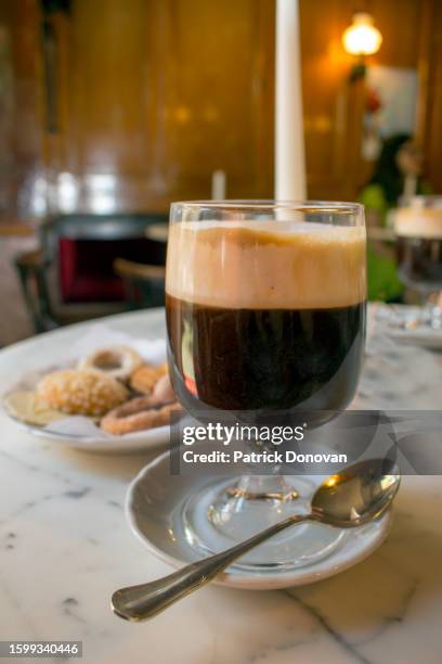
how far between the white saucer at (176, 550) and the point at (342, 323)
About 110 millimeters

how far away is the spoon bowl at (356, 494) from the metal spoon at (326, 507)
About 14 millimeters

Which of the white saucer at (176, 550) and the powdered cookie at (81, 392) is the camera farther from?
The powdered cookie

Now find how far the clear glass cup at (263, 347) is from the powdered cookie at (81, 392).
About 128 millimeters

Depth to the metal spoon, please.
About 353 millimeters

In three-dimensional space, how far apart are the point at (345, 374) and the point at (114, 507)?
About 110 millimeters

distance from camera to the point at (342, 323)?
About 371 millimeters

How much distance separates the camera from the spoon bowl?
About 359 millimeters

